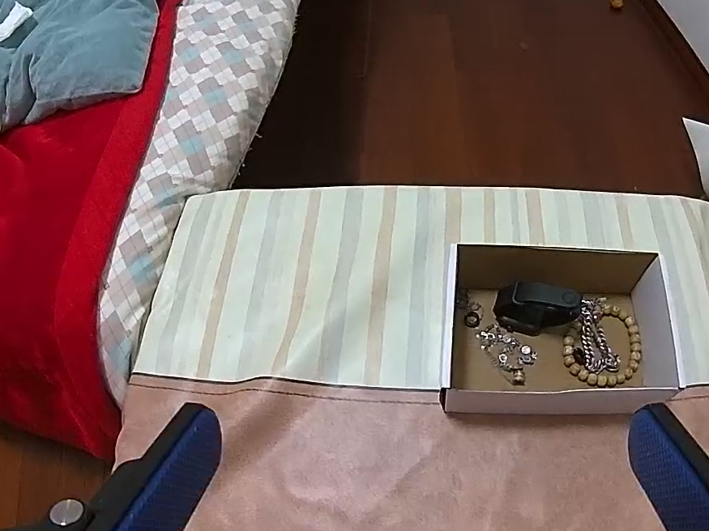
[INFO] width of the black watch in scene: 6.9 cm
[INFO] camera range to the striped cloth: 45.9 cm
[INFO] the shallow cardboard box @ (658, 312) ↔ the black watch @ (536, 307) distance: 10.3 cm
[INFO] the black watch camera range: 39.1 cm
